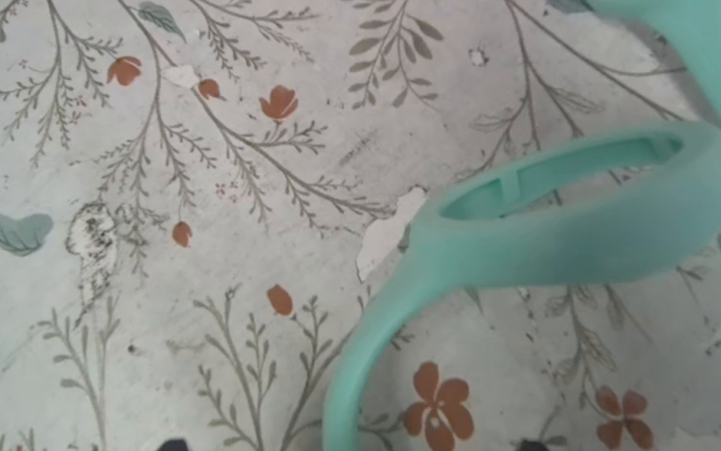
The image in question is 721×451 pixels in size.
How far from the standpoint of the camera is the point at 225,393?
0.143 m

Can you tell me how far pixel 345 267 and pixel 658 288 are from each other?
0.086 meters

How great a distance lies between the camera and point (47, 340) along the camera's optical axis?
15.0 centimetres

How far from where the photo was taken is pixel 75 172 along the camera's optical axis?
0.539 ft

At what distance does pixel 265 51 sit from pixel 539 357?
0.408ft

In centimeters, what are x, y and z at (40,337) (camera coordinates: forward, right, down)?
(15.0, -9.3, 2.9)

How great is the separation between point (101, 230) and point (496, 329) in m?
0.121

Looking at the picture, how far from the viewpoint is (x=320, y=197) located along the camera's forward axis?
0.157 metres

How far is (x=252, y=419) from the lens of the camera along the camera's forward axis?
141mm

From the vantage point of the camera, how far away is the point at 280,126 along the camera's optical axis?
16.5 cm

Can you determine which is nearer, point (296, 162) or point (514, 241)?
point (514, 241)

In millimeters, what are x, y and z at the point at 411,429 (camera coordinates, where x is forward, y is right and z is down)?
(138, 13, 48)

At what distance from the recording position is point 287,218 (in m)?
0.156

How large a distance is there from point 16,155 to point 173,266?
0.225 ft

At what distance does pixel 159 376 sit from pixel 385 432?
0.064 m

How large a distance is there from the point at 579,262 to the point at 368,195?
0.255 ft

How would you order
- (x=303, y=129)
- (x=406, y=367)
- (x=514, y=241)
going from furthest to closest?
(x=303, y=129) > (x=406, y=367) > (x=514, y=241)

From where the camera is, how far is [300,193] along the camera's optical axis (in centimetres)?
15.8

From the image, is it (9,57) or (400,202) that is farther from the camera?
(9,57)

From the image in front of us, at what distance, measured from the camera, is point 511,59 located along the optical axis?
166mm

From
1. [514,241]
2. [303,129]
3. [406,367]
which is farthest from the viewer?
[303,129]

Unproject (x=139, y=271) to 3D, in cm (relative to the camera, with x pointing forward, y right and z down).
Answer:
(15.4, -6.6, 1.2)
